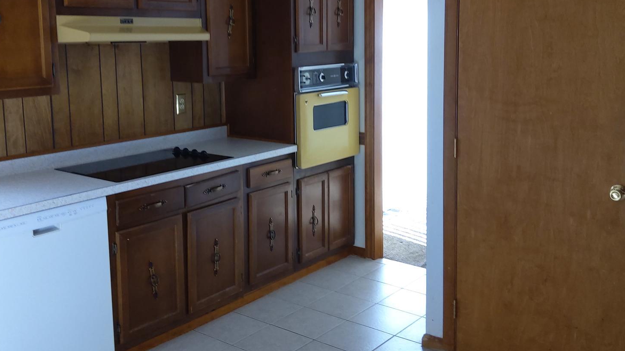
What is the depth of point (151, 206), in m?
3.246
